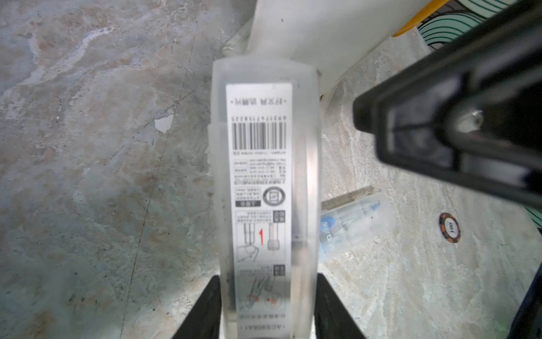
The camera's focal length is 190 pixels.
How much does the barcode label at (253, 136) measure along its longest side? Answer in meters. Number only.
0.021

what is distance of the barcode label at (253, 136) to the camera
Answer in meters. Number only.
0.074

